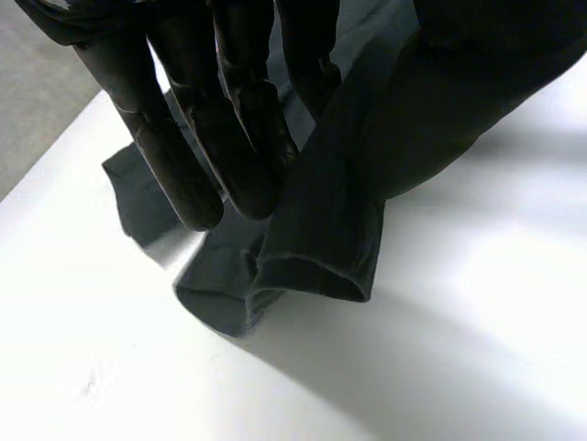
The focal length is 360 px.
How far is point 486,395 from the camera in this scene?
0.209 metres

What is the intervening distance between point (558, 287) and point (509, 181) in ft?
0.270

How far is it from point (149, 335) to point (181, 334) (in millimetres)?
37

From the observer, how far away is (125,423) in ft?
0.970

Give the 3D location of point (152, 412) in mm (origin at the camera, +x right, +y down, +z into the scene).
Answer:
(-115, 154, 290)

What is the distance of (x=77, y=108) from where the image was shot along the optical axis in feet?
2.411

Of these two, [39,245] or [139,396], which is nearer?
[139,396]

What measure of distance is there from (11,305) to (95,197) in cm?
17.1

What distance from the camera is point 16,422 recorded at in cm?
34.1

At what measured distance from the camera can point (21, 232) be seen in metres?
0.564

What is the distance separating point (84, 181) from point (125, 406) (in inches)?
14.95

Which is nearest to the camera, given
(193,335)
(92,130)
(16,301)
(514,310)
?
(514,310)

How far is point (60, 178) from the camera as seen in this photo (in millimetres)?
606

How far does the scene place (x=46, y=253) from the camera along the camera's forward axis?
0.491 metres

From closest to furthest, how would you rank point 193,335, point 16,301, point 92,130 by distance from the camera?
point 193,335 → point 16,301 → point 92,130

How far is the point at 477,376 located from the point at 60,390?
0.363m

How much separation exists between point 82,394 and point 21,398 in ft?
0.269

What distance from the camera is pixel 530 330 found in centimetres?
21.6

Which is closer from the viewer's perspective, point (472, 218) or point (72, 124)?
point (472, 218)

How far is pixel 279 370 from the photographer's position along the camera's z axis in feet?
0.861

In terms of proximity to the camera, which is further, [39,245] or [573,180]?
[39,245]

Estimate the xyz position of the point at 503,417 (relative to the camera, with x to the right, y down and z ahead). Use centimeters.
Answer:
(11.8, 11.0, 20.1)

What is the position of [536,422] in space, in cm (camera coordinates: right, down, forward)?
(13.2, 10.9, 19.6)
